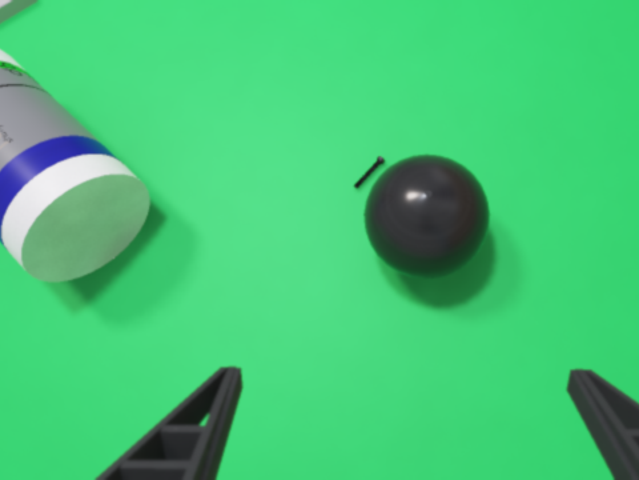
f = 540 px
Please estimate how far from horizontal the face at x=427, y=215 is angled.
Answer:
19°
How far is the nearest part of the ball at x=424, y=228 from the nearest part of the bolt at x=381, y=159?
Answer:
2 cm
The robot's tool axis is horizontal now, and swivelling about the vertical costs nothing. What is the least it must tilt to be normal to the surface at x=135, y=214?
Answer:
0°
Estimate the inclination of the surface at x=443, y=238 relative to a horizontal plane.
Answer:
39°
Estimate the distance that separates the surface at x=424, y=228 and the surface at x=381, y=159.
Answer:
8 cm
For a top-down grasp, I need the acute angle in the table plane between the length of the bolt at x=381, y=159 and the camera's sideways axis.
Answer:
46°
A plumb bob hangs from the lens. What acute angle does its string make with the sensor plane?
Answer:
71°
